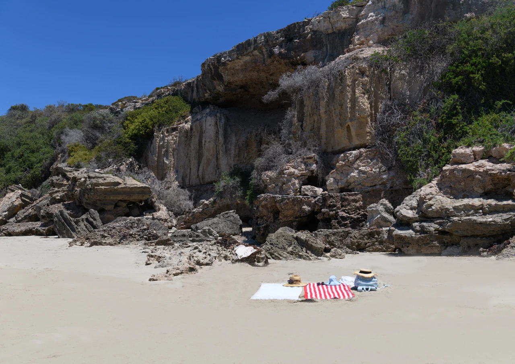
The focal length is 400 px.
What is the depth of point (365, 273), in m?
5.297
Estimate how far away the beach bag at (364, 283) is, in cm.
527.0
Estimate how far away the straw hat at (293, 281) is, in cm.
553.9
